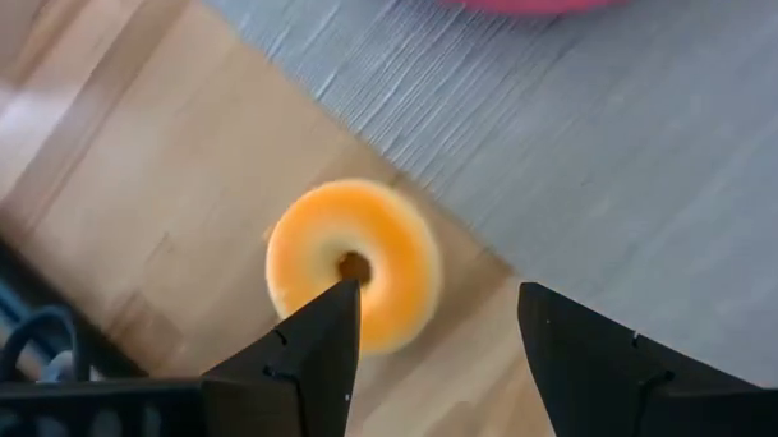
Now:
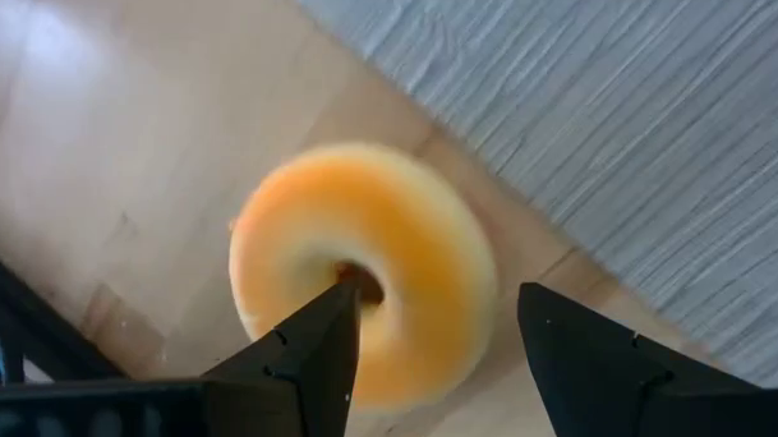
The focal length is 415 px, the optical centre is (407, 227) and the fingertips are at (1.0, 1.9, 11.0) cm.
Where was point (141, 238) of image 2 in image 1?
[176, 254]
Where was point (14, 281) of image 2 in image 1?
[53, 296]
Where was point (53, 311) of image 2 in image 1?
[83, 318]
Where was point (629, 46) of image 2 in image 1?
[508, 130]
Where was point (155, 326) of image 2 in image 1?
[175, 325]
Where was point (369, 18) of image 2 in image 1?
[360, 110]
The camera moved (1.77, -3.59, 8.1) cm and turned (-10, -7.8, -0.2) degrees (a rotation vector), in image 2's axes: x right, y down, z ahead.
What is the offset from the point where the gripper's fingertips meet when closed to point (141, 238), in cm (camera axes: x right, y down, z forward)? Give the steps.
Same point in image 1: (176, 254)
Lens distortion: small
Corrected for the turn = (176, 254) rotated by (10, 7.8, 0.2) degrees = (245, 181)
Shift in x = 245 - 141 = 104 px
Pixels from centre = 245 - 407 = -162 px
Depth = (focal length * move right - pixels from centre * move ahead) / shift = (415 * 1.77 - (-162) * 8.1) / 104 = (734.55 - (-1312.2)) / 104 = 2046.75 / 104 = 19.7 cm
Right of the camera = (x - centre x) * depth / focal length = (141 - 407) * 19.7 / 415 = -12.6 cm
Down from the camera = (y - centre y) * depth / focal length = (238 - 227) * 19.7 / 415 = 0.5 cm
From the fingertips = (right, down, depth) - fingertips = (-12.6, 0.5, 19.7) - (1.0, 1.9, 11.0) = (-13.6, -1.4, 8.7) cm
Between the fingers? no
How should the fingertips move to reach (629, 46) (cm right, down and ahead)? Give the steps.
Same point in image 1: (508, 130)
Lens distortion: small
Corrected for the turn = (508, 130) rotated by (10, 7.8, 0.2) degrees = (579, 43)
Shift in x = 579 - 629 = -50 px
Pixels from centre = 579 - 407 = 172 px
Depth = (focal length * move right - pixels from centre * move ahead) / shift = (415 * 1.77 - 172 * 8.1) / (-50) = (734.55 - 1393.2) / (-50) = -658.65 / (-50) = 13.2 cm
Right of the camera = (x - centre x) * depth / focal length = (629 - 407) * 13.2 / 415 = 7.1 cm
Down from the camera = (y - centre y) * depth / focal length = (46 - 227) * 13.2 / 415 = -5.8 cm
From the fingertips = (right, down, depth) - fingertips = (7.1, -5.8, 13.2) - (1.0, 1.9, 11.0) = (6.1, -7.7, 2.2) cm
Between the fingers? no
